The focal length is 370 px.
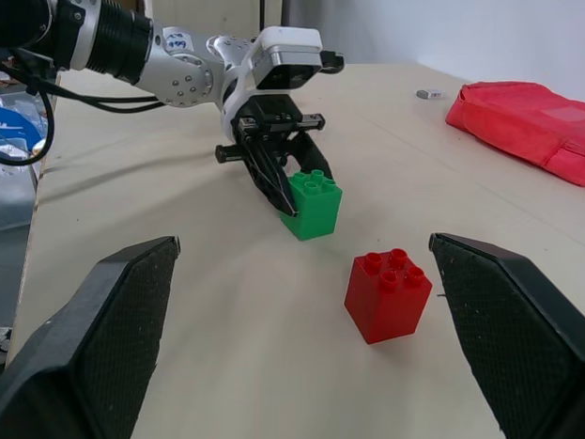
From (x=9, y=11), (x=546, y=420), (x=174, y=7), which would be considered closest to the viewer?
(x=546, y=420)

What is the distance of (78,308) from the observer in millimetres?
63

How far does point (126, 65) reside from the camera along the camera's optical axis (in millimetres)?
292

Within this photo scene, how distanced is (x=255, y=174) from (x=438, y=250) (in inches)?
8.40

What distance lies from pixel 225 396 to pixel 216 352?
0.025 m

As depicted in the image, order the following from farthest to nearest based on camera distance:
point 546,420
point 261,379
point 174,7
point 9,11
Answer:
point 174,7 > point 9,11 > point 261,379 > point 546,420

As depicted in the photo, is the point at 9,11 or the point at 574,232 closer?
the point at 9,11

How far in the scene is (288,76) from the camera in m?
0.270

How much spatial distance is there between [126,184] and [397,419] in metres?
0.286

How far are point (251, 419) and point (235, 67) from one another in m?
0.273

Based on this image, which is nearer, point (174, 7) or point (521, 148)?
point (521, 148)

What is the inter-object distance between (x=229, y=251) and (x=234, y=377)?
10.1 cm

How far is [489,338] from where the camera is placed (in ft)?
0.250

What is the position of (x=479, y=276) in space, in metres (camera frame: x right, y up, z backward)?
(0.041, -0.012, -0.080)

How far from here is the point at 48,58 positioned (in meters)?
0.268

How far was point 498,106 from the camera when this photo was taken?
0.496 m

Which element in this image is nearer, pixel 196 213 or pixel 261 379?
pixel 261 379

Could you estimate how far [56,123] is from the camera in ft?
1.371

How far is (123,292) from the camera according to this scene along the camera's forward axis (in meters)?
0.069

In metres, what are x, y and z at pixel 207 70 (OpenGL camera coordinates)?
(-0.074, 0.131, -0.321)

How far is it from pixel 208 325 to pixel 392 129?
399 mm

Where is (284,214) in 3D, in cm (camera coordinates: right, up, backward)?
(-0.6, 0.4, -29.6)

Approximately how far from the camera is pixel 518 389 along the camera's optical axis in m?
0.068
